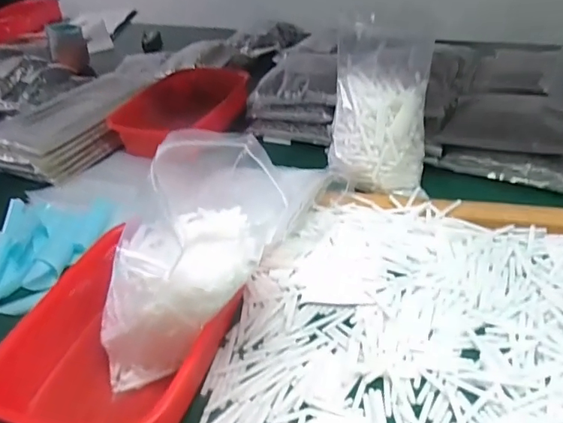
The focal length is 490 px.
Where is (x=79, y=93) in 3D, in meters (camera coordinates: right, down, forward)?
(-0.419, -0.246, 1.015)

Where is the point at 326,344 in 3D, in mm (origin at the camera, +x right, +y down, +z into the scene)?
(49, 145, 533)

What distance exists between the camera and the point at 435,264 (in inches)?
23.41

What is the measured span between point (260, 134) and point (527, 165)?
46.7 cm

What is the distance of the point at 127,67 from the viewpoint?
52.23 inches

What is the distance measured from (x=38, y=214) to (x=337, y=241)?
0.463 meters

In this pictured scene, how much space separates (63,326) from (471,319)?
17.88 inches

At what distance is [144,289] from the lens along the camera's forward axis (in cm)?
44.6

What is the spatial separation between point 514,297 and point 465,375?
12.1cm

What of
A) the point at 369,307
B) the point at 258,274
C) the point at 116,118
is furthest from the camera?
the point at 116,118

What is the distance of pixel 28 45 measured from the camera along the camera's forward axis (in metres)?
1.443

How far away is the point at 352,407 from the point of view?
0.472 metres

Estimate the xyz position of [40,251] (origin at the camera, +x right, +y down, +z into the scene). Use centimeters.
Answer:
(-33.8, 5.6, 69.0)

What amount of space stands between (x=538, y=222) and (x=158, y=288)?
47.4cm

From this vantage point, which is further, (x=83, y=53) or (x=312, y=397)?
(x=83, y=53)

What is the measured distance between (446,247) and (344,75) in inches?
10.50

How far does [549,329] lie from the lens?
50.5 cm

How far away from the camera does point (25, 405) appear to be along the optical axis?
512 mm

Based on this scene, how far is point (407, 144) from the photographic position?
2.222 feet

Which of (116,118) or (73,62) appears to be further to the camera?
(73,62)

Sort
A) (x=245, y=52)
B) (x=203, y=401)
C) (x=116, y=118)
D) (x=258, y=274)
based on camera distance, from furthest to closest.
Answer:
1. (x=245, y=52)
2. (x=116, y=118)
3. (x=258, y=274)
4. (x=203, y=401)

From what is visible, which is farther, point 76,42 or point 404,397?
point 76,42

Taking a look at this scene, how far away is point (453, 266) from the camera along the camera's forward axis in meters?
0.588
